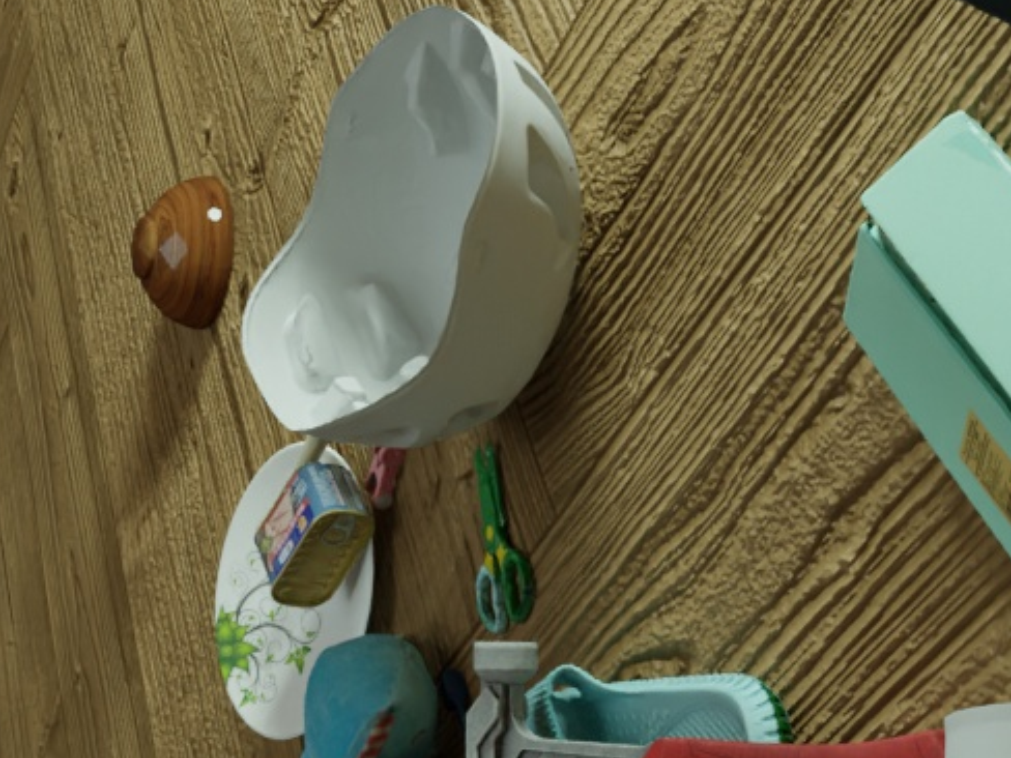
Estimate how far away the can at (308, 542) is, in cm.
142.0
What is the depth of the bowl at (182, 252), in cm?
180.8
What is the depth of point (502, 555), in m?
1.261
